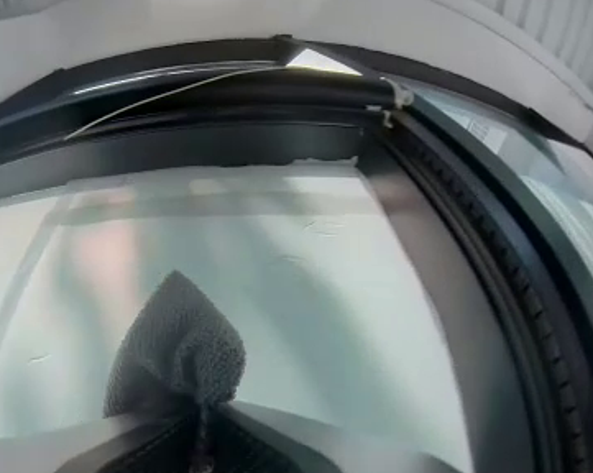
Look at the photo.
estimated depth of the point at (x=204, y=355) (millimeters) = 90
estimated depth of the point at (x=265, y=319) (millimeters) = 179
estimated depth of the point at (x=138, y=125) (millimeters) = 216
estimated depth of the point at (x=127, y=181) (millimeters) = 270
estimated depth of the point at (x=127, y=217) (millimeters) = 226
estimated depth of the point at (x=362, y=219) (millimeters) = 284
